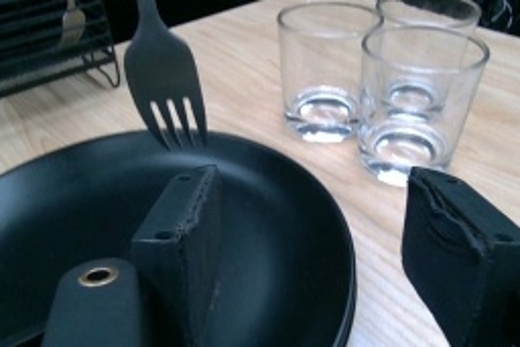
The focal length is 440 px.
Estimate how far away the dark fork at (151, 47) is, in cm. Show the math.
True span ~ 2.0 cm
Edges: (124, 54), (181, 40)
Span in the image = sqrt((181 - 124)**2 + (54 - 40)**2) = 59 px
Distance = focal length * true span / span in the image = 440 * 2.0 / 59 = 14.9 cm
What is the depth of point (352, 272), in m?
0.189
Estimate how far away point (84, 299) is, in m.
0.064
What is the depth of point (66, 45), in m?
0.384
